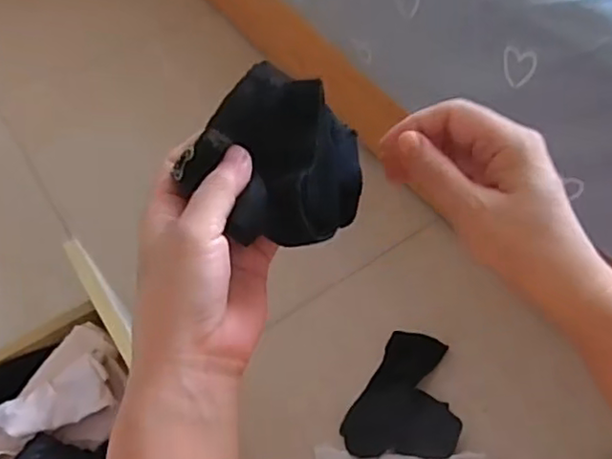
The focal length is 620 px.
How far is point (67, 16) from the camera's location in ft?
5.348

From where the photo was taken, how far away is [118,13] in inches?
62.51

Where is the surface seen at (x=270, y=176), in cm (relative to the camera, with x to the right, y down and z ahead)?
(-1.6, -2.7, 33.0)

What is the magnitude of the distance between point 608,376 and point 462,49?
49.3cm

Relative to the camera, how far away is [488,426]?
0.779 metres

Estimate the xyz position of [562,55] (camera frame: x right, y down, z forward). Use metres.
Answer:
(0.244, -0.163, 0.569)

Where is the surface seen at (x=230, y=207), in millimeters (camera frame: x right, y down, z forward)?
(-35, -10, 317)

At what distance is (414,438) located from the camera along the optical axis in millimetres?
778

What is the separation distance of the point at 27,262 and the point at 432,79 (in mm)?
960

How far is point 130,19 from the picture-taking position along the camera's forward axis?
5.100 feet

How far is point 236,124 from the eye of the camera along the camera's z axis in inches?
13.26

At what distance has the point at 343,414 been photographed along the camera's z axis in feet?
2.681

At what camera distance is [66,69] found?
1.499 meters

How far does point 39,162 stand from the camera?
132.7 centimetres

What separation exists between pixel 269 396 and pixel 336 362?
0.104 metres
